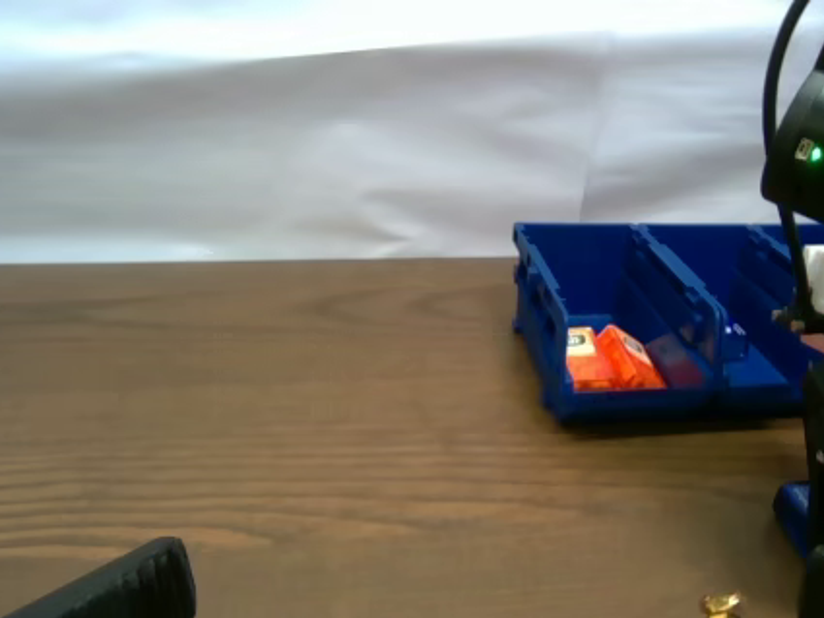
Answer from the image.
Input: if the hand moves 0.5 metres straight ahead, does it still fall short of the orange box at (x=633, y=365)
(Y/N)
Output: N
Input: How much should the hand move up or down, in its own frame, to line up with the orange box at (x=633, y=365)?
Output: Down 0.118 metres
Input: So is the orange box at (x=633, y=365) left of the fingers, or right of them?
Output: Right!
